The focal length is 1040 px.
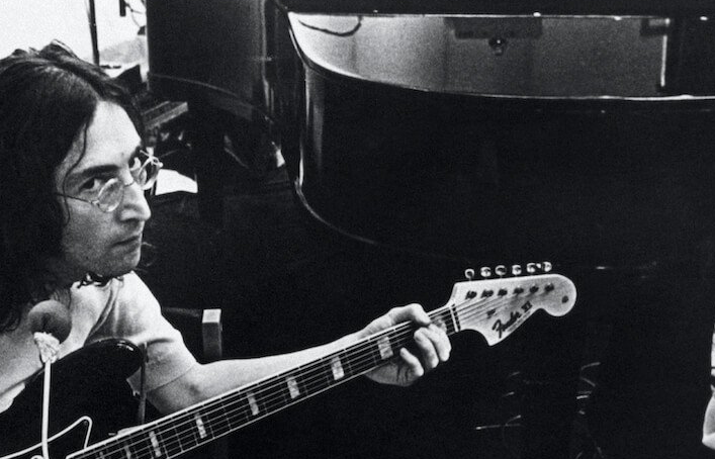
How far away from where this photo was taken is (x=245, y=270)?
5.01 feet

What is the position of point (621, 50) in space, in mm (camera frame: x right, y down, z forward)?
(518, -352, 2071)

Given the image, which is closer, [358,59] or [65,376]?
[65,376]

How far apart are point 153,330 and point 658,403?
0.71m

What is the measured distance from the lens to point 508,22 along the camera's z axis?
2.12m

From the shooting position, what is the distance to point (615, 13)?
214cm

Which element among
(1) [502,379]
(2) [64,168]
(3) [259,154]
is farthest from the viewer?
(3) [259,154]

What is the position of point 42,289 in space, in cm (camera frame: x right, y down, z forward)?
(-39, 7, 128)

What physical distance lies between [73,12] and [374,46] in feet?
2.56

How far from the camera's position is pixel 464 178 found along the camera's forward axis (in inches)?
65.3

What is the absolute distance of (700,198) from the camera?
157 centimetres

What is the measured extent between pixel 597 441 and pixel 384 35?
93 cm

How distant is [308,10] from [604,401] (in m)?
1.07

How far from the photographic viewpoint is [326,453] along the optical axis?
4.73 ft

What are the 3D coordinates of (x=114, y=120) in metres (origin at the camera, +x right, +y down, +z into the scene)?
(-0.29, -0.13, 1.25)

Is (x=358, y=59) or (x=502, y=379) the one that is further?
(x=358, y=59)

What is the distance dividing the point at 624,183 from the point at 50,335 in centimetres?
91

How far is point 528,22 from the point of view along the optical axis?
2102 mm

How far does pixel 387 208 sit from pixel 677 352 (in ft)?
1.63

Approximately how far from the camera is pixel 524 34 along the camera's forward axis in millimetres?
2093

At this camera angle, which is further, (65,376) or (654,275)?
(654,275)

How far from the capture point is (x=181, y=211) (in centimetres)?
145

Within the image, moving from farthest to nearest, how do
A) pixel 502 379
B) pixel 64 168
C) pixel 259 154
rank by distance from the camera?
pixel 259 154
pixel 502 379
pixel 64 168
